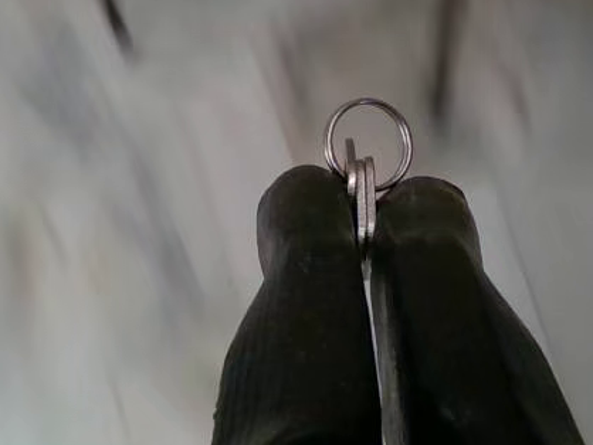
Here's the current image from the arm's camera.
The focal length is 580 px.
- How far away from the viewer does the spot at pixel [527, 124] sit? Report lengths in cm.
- ~72.2 centimeters
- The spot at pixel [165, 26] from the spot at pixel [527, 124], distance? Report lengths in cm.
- ~53.4 centimeters
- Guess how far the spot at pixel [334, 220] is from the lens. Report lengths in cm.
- ~8.5 centimeters
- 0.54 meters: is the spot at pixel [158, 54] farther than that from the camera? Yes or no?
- Yes
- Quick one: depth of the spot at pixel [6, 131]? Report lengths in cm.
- ~86.8 centimeters
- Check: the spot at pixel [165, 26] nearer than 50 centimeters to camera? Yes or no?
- No
